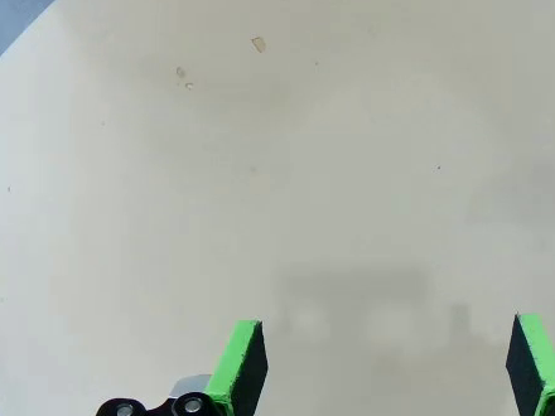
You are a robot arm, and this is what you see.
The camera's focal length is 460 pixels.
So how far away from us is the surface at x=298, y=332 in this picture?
Approximately 247mm.

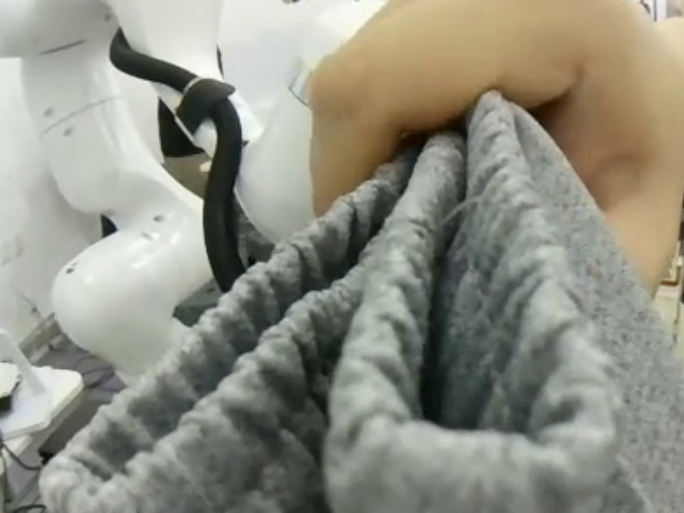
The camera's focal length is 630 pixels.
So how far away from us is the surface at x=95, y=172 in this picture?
Approximately 700mm.

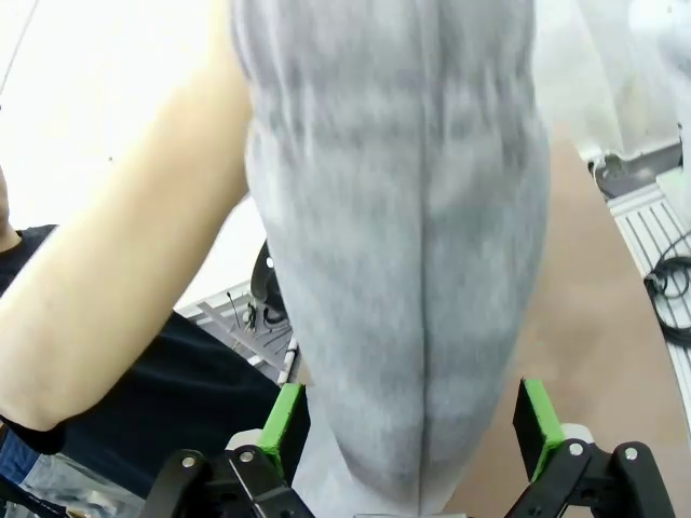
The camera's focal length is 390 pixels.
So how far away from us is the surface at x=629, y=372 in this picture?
Approximately 348mm.

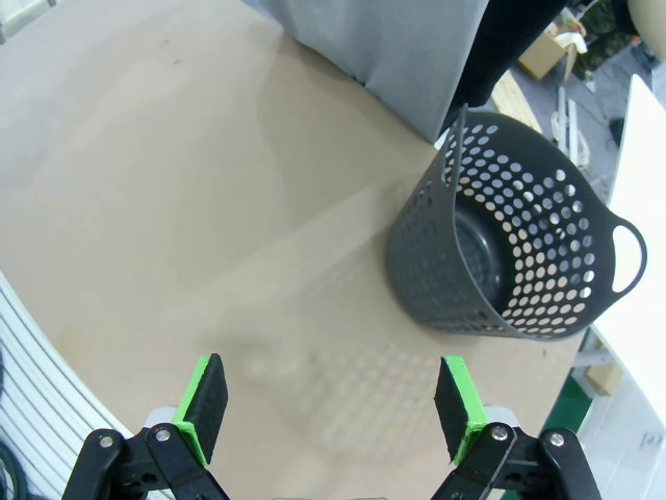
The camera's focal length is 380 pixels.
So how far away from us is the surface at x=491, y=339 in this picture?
Approximately 507mm.

